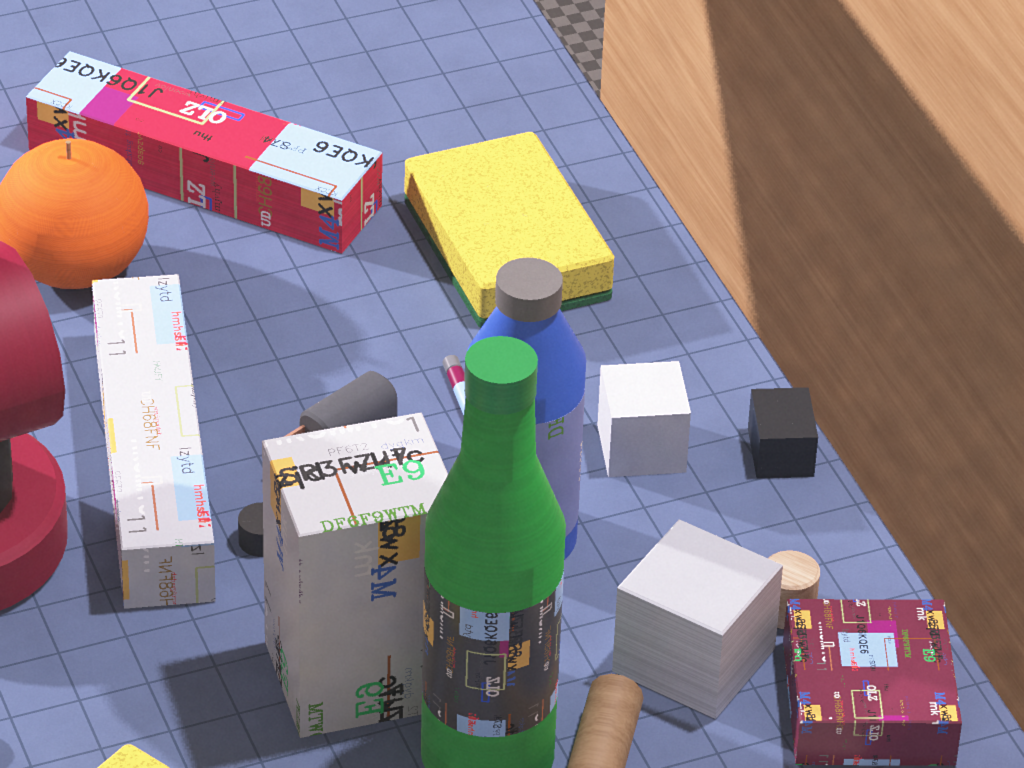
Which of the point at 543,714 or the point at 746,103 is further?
the point at 746,103

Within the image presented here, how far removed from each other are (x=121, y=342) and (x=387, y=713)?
25.5cm

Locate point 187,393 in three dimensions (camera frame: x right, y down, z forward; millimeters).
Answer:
(-154, 5, 2002)

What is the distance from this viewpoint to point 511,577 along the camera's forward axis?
177.2 cm

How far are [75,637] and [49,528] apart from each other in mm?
52

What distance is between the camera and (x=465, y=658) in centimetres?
180.6

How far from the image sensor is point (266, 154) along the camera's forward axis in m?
2.148

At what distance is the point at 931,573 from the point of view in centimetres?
265.8

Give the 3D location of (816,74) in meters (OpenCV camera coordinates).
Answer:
(0.192, -0.195, 2.653)

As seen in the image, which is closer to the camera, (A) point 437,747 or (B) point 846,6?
(A) point 437,747

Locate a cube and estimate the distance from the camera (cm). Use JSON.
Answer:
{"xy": [696, 618], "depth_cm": 187.2}

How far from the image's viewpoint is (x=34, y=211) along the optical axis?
2.073m

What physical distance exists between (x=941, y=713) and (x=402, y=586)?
0.811ft

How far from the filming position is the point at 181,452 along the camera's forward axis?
1.970 m

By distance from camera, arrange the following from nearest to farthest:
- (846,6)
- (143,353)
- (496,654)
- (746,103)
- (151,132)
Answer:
(496,654)
(143,353)
(151,132)
(846,6)
(746,103)

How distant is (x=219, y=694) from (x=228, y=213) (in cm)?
34.6

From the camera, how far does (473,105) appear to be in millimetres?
2244

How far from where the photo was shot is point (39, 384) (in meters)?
1.883
